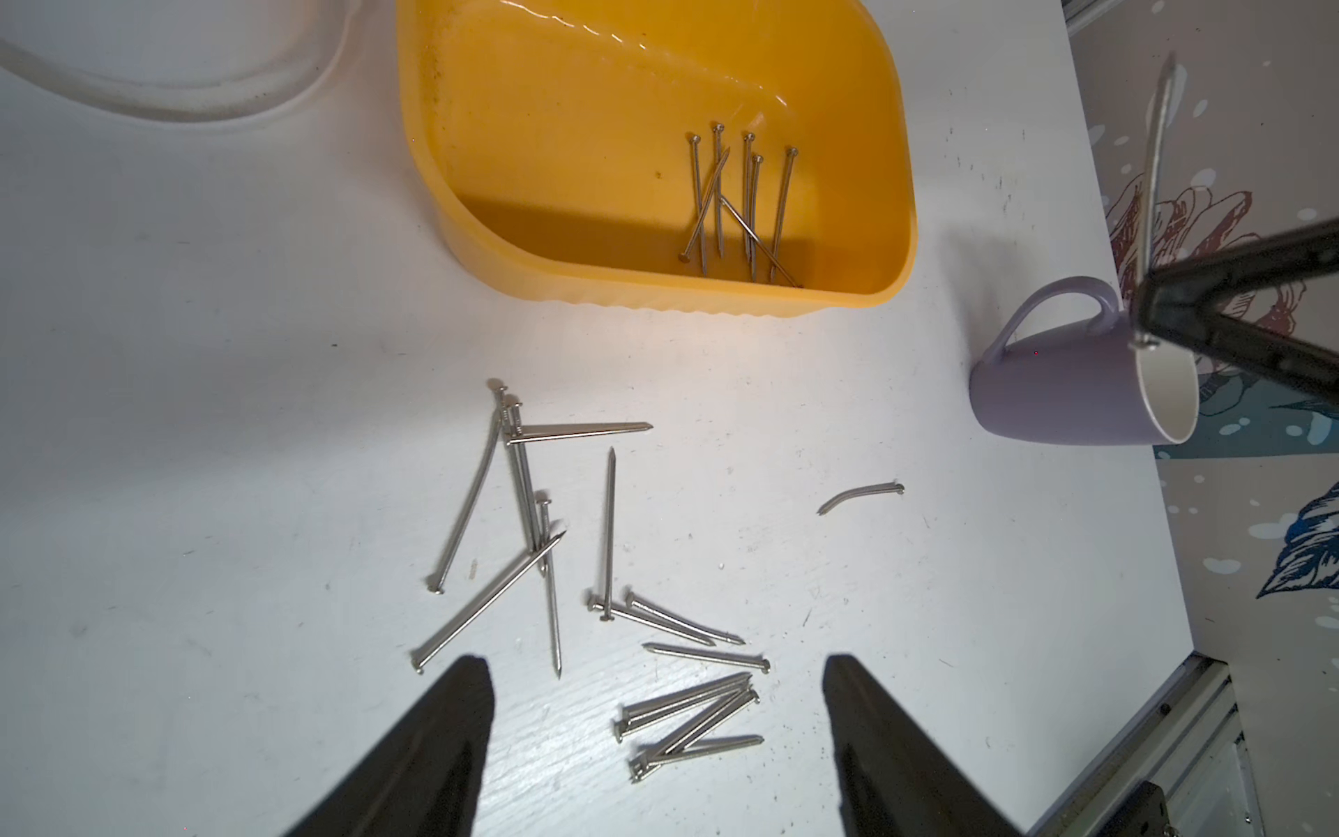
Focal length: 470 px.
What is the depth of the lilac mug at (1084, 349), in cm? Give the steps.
Physical size ≈ 10.2 cm
Opposite edges: (1084, 276), (1084, 444)
Apparent size = 444 - 276 = 168 px
Distance from the camera = focal length * physical size / apparent size = 470 * 10.2 / 168 = 28.5 cm
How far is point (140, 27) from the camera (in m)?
0.147
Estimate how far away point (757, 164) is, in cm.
28.5
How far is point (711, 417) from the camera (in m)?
0.259
